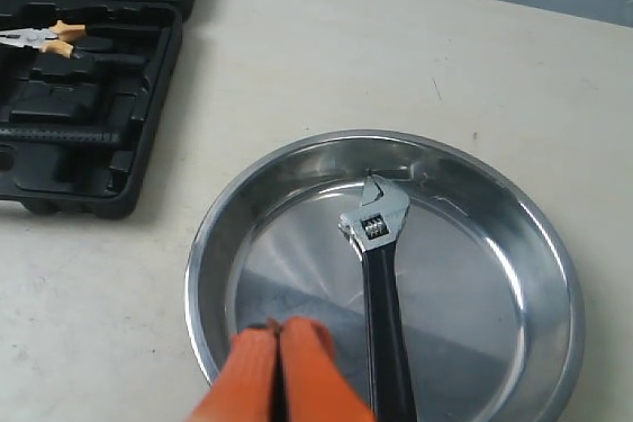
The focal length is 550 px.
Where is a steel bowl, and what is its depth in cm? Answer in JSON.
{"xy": [491, 301], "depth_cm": 36.9}
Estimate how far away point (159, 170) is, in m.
0.434
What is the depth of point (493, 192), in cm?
38.2
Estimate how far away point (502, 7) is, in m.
0.545
